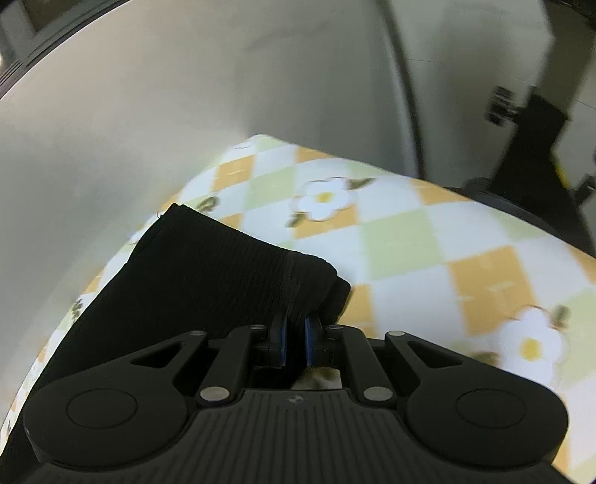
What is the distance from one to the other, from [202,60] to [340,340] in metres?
0.338

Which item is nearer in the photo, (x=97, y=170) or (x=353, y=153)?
(x=97, y=170)

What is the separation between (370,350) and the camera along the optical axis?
0.078m

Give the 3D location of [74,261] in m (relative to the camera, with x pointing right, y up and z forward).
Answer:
(-0.275, -0.016, 0.262)

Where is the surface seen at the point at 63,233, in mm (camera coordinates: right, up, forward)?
(-273, 17, 239)

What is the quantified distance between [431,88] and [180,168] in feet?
1.854

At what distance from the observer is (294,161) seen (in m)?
0.280

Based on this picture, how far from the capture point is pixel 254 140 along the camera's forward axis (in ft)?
1.134

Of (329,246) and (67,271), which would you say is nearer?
(329,246)

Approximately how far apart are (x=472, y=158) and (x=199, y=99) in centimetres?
63.9

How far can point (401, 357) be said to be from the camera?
2.86 inches

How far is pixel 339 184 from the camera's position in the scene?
234 millimetres

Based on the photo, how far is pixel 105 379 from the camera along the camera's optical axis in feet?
0.171

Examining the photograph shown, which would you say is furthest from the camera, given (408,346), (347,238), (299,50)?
(299,50)

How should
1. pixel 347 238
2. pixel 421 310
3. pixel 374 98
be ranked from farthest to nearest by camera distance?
1. pixel 374 98
2. pixel 347 238
3. pixel 421 310

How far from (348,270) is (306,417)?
132 mm

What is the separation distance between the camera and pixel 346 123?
488 mm

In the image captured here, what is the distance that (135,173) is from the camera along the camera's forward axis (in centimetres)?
28.0

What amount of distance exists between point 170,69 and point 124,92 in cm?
6.0

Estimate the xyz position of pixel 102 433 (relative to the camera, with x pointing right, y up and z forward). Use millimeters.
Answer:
(-39, -37, 35)

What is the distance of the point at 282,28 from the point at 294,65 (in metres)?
0.066

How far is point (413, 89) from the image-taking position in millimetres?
533

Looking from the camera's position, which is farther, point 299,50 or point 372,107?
point 372,107
